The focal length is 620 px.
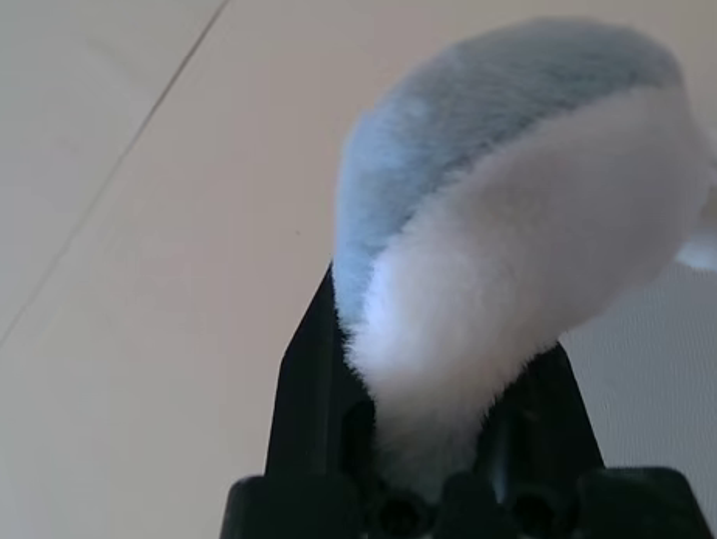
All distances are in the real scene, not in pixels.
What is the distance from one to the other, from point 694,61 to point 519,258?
0.124 meters

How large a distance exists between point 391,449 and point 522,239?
0.115 feet

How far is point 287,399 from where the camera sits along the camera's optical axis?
8.7 cm

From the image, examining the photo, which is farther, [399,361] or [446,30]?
[446,30]

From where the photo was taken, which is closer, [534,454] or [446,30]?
[534,454]

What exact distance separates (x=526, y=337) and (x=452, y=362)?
0.012m

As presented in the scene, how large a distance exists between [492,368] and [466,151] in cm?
3.1

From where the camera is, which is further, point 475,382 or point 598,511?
point 475,382

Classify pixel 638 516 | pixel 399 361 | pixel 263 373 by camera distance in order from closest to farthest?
pixel 638 516
pixel 399 361
pixel 263 373

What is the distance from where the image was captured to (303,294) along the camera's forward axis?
0.724 ft

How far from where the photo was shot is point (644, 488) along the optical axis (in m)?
0.063

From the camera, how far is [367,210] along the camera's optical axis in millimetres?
89

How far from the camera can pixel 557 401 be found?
84mm

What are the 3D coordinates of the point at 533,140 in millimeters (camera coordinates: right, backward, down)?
(24, -84, -18)

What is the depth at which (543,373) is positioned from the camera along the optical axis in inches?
3.53

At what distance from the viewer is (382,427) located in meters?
0.088

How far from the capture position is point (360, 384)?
8.9 centimetres

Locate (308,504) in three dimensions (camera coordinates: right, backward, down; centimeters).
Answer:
(-0.5, -6.5, 2.4)

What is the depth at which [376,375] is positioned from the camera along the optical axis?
8.8cm

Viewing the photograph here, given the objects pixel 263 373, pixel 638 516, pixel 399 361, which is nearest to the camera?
pixel 638 516

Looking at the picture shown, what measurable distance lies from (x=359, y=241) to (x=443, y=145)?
0.018 metres

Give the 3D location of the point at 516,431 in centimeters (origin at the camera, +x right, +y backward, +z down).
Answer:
(2.1, -8.4, 2.2)
